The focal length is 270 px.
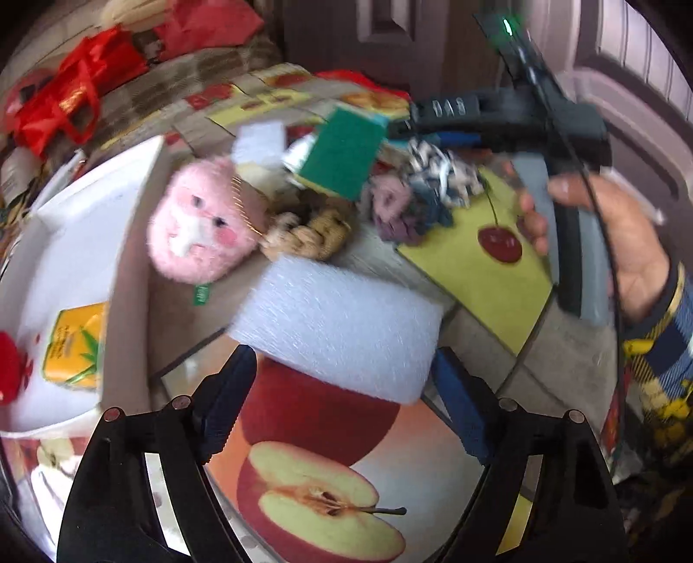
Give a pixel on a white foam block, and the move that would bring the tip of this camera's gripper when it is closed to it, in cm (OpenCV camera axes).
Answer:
(342,325), offset (0.0, -1.8, -2.6)

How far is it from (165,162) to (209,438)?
0.911 feet

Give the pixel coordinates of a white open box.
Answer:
(65, 243)

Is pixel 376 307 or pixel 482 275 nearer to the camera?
pixel 376 307

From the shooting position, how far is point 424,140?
183 mm

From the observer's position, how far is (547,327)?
5.15 inches

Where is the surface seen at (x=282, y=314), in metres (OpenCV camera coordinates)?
(-0.025, 0.013, 0.109)

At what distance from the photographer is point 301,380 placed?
0.390 ft

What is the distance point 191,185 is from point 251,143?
135mm

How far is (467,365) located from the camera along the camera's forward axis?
12.1 cm

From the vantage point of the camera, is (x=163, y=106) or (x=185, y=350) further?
(x=163, y=106)

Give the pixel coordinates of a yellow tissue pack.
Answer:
(76, 347)

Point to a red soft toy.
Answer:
(13, 375)

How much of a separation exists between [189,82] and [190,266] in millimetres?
696

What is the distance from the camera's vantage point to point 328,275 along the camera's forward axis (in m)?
0.121

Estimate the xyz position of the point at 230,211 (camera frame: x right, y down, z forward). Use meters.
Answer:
(-0.057, -0.036, 0.123)

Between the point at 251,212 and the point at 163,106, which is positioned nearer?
the point at 251,212

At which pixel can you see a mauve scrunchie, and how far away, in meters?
(392, 206), 0.139 meters

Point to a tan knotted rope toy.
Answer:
(308, 236)

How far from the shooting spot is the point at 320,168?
0.152 metres

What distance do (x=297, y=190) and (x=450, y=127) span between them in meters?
0.113

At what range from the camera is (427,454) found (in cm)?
9.8

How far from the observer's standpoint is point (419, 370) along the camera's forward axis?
3.87 inches
